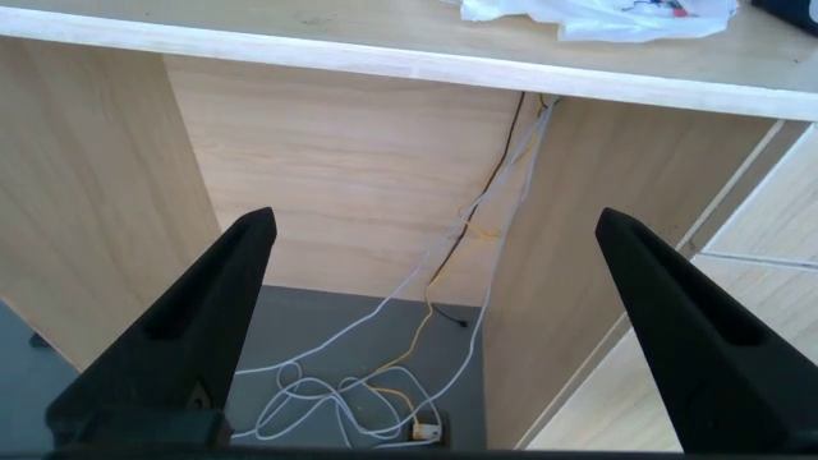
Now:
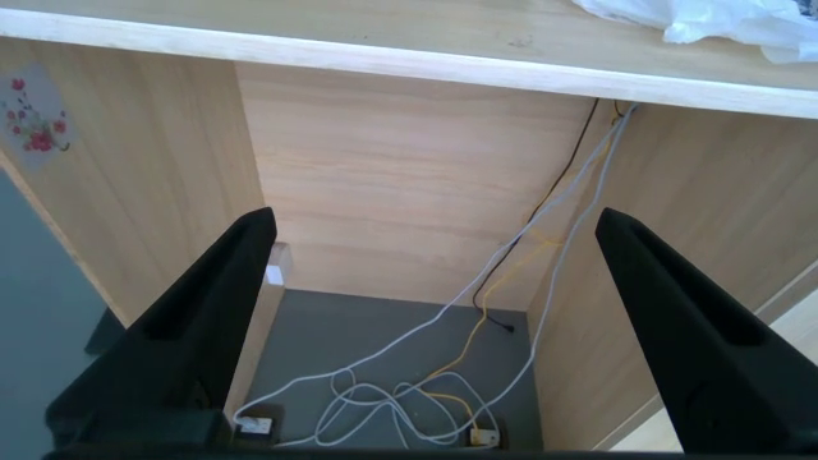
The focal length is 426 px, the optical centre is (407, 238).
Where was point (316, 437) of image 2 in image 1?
[256, 431]
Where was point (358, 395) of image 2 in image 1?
[302, 389]
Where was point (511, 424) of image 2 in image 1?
[455, 419]
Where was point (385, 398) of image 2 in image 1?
[329, 392]
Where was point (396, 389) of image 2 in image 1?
[342, 383]
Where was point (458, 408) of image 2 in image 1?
[401, 402]
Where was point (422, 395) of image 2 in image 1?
[367, 389]
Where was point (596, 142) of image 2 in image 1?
[525, 134]
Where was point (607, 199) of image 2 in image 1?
[536, 190]
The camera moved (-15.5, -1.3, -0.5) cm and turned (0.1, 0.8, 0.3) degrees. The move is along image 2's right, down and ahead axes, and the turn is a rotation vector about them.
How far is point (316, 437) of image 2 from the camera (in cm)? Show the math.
Match in image 1: (256, 431)
Lens distortion: small
With the camera's turn undone = (256, 431) rotated by (-0.1, -0.8, -0.3) degrees = (250, 434)
Shift in x = 250 - 316 = -66 px
Pixels from centre = 250 - 407 = -157 px
Depth = (focal length × move right - pixels from centre × move ahead) / shift = (426 × (-15.5) - (-157) × (-0.5)) / (-66) = (-6603 - 78.5) / (-66) = -6681.5 / (-66) = 101.2 cm
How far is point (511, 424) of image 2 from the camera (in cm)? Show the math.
Match in image 1: (455, 419)
Lens distortion: small
With the camera's turn undone = (455, 419) rotated by (-0.1, -0.8, -0.3) degrees = (450, 419)
Shift in x = 450 - 511 = -61 px
Pixels from centre = 450 - 407 = 43 px
Depth = (focal length × move right - pixels from centre × move ahead) / shift = (426 × (-15.5) - 43 × (-0.5)) / (-61) = (-6603 - (-21.5)) / (-61) = -6581.5 / (-61) = 107.9 cm
